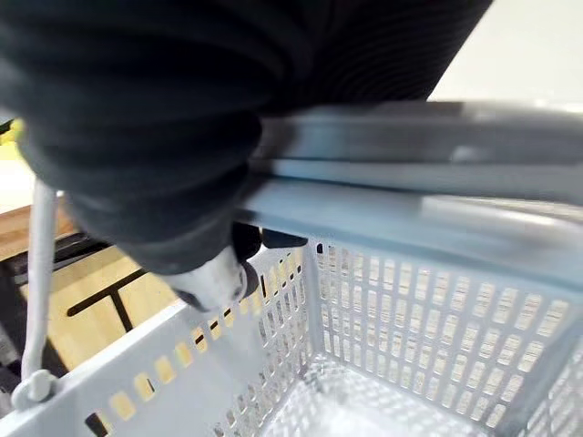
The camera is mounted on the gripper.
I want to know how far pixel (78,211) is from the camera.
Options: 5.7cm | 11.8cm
5.7cm
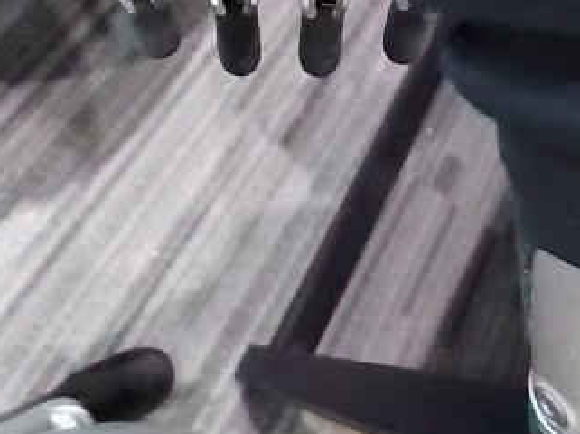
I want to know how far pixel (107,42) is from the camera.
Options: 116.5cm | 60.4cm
60.4cm
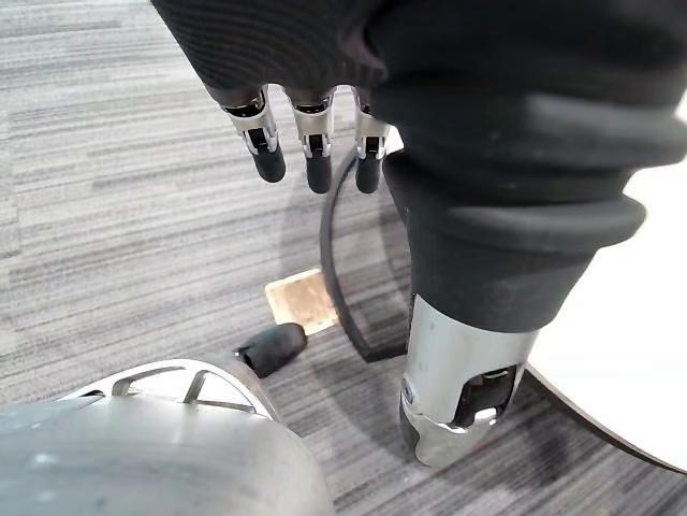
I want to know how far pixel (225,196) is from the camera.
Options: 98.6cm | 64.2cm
64.2cm
